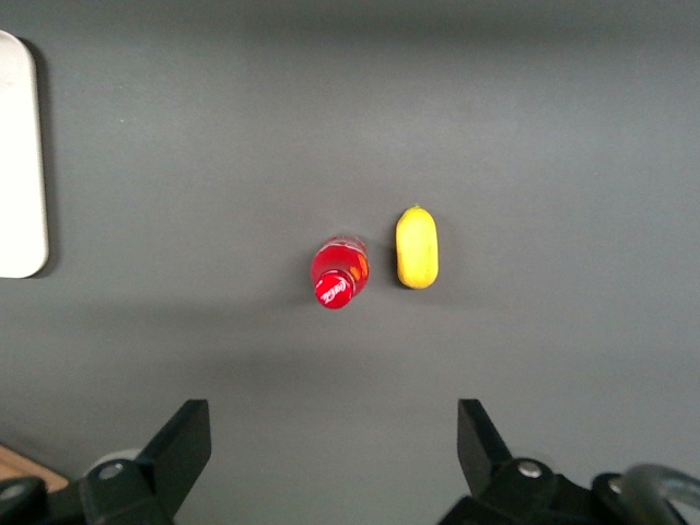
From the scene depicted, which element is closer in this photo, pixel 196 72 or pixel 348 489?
pixel 196 72

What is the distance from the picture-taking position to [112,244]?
0.48 meters

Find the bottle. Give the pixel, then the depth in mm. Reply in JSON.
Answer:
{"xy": [341, 271], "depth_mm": 317}

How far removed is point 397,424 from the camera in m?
0.52

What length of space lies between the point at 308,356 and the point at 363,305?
90 mm

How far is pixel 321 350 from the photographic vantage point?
1.647ft

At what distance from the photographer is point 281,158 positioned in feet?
1.54

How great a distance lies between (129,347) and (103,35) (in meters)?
0.35

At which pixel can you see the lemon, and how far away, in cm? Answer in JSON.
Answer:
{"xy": [416, 249], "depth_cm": 43.8}

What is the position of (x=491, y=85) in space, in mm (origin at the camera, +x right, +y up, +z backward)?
(148, 193, -456)

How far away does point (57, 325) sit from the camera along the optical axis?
0.50m

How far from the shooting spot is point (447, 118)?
18.17 inches

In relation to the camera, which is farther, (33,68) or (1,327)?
(1,327)

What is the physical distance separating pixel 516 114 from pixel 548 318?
0.24 metres

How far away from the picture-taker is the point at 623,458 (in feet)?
1.71

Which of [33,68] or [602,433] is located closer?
[33,68]

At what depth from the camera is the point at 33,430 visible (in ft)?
1.71

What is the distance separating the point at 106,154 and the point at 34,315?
213 mm

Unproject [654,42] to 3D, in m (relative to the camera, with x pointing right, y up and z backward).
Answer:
(0.322, 0.237, -0.449)
